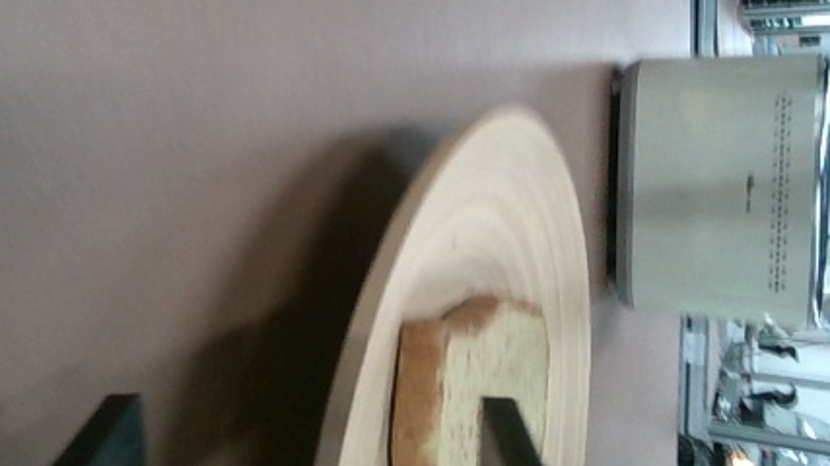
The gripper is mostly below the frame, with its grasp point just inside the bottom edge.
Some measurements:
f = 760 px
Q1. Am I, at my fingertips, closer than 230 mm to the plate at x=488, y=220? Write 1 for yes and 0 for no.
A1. 1

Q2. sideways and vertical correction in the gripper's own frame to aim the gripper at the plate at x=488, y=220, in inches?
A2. right by 2.6 in; up by 1.1 in

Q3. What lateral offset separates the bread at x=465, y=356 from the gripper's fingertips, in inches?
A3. right by 2.0 in

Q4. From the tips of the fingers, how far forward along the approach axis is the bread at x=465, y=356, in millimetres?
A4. 119 mm

